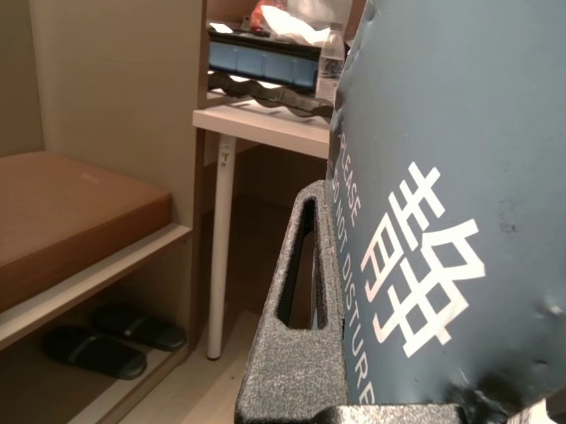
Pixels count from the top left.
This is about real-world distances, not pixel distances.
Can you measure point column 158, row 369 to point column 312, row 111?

783 millimeters

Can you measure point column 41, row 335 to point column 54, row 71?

687 millimeters

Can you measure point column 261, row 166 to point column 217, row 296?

1208 millimeters

